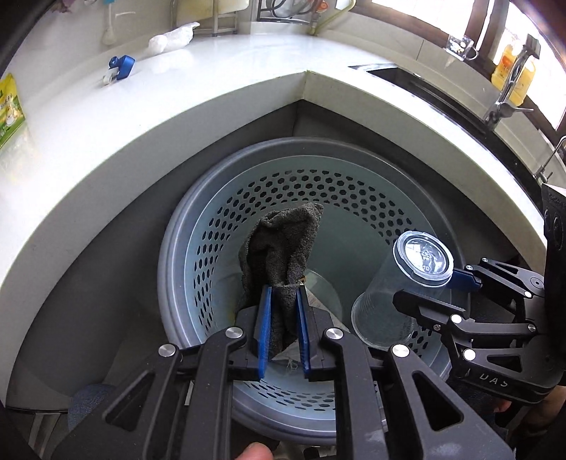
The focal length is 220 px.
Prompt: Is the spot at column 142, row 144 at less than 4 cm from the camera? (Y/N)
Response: N

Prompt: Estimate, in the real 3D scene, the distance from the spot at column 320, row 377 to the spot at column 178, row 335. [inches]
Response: 3.3 in

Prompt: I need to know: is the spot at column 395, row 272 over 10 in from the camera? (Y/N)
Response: N

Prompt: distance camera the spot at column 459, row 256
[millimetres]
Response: 160 mm

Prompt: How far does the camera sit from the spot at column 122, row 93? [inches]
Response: 4.9 in

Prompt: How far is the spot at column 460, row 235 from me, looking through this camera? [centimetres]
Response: 19.7 cm

